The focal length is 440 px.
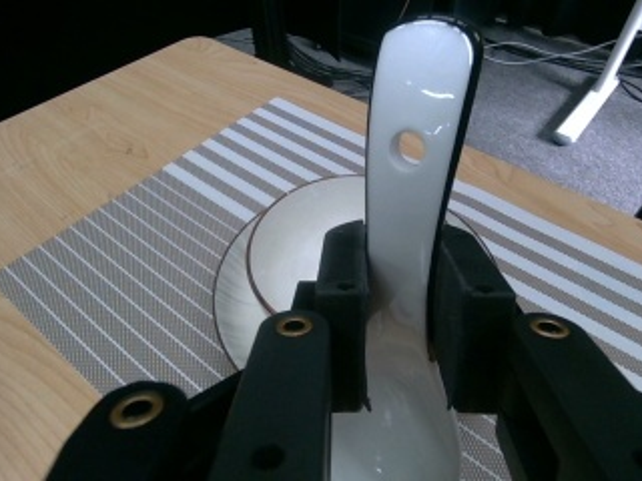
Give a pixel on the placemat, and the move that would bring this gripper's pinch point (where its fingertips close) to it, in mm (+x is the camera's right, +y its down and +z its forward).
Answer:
(129, 261), offset (-158, 7, 221)

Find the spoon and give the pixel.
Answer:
[420,151]

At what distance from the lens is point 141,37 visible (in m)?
1.102

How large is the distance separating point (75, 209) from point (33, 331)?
0.372ft

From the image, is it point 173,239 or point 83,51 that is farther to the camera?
point 83,51

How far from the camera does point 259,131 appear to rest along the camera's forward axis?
43.3 centimetres

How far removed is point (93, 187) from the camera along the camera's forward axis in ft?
1.272

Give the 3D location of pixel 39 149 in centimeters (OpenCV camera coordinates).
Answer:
(-26.3, -8.6, 42.5)

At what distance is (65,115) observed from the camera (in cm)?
46.2

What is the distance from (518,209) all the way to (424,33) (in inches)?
12.26

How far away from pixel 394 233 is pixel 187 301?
0.244m

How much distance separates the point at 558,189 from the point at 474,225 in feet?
0.309

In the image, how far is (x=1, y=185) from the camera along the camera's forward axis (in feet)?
1.296

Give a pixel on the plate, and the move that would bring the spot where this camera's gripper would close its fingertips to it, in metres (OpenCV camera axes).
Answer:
(233, 301), offset (-0.071, 0.030, 0.165)

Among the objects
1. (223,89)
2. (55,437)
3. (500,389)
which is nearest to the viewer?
(500,389)

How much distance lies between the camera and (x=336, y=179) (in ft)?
0.900

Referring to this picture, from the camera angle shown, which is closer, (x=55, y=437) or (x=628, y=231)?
(x=55, y=437)

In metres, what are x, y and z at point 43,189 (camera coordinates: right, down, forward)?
(-0.237, -0.044, 0.389)

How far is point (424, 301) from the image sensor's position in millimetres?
93

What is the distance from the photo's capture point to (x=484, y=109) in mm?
1483
